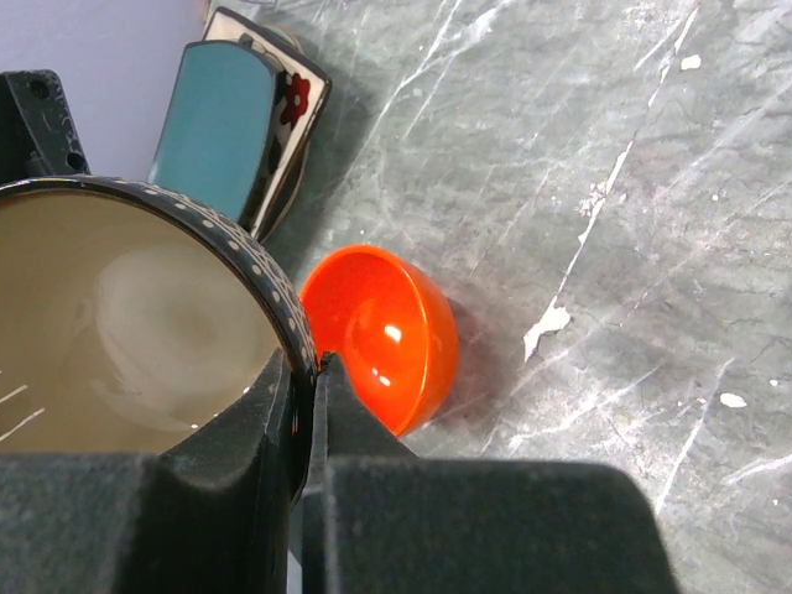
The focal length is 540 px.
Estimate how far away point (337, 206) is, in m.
0.403
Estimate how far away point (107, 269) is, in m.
0.151
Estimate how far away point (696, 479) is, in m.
0.217
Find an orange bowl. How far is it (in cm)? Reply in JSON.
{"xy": [376, 303], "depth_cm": 31.8}
